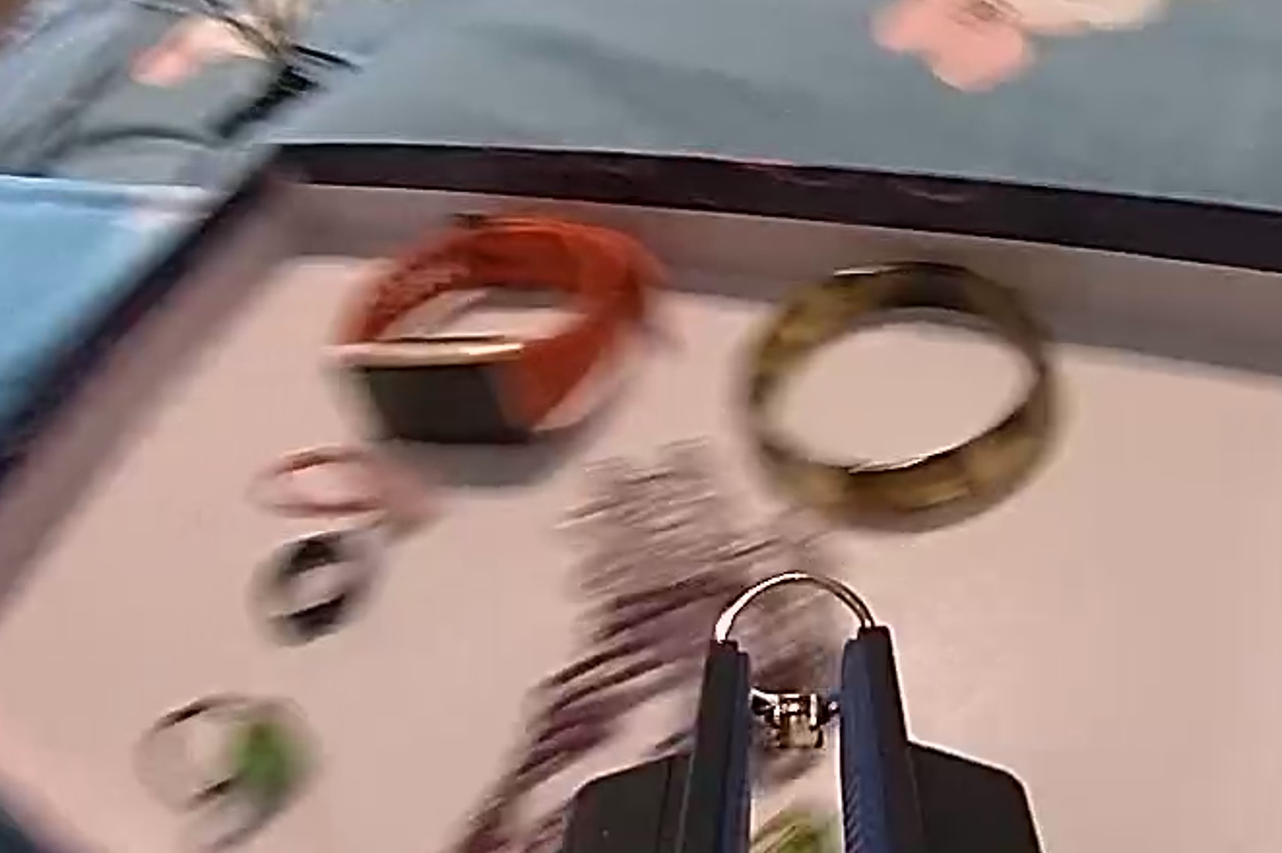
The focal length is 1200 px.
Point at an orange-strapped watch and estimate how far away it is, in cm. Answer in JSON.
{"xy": [441, 384], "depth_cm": 23.6}
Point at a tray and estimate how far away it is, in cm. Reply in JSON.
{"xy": [1193, 631], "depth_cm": 18.4}
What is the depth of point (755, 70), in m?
0.46
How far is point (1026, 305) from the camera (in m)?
0.24
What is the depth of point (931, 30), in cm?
44.8
